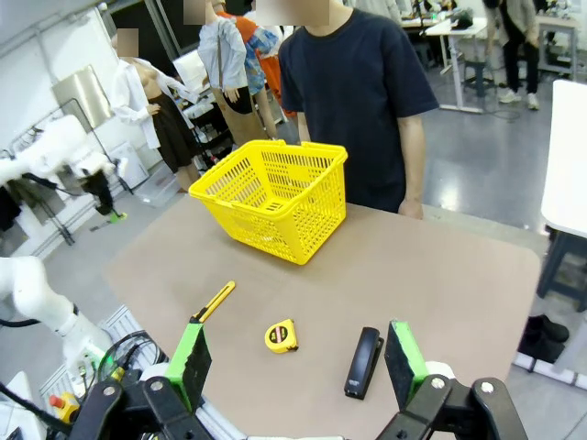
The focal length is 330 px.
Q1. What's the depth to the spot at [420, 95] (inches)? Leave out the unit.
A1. 28.5

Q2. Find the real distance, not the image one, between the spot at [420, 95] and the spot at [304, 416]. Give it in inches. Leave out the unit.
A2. 28.9

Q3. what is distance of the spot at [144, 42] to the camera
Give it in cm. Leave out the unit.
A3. 295.5

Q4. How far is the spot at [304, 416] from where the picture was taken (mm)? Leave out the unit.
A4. 493

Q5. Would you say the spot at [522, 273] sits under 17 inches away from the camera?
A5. no

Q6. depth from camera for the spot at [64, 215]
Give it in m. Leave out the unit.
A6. 3.441

